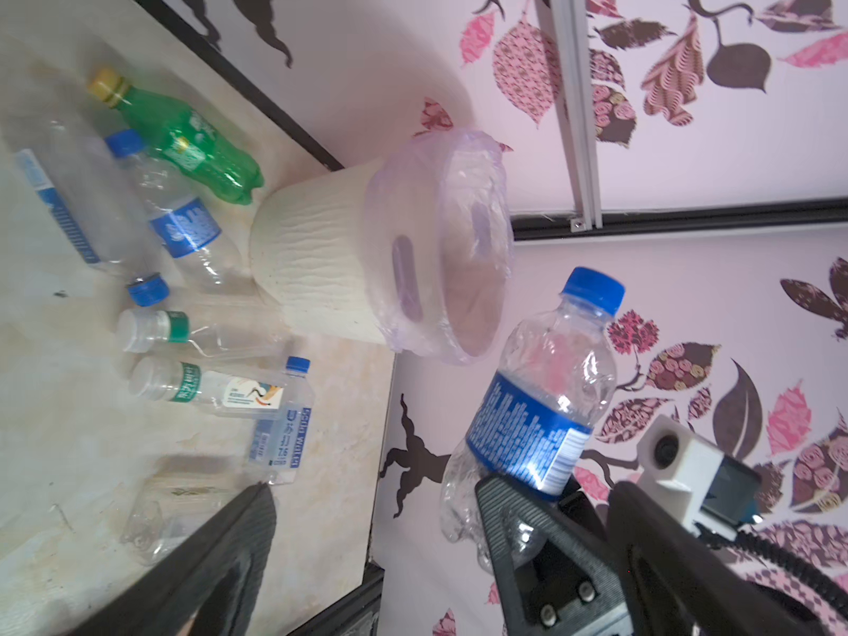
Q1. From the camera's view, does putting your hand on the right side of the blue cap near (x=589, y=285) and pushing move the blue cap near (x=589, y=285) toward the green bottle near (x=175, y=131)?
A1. yes

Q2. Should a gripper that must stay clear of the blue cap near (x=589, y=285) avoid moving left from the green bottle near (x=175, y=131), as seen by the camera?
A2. no

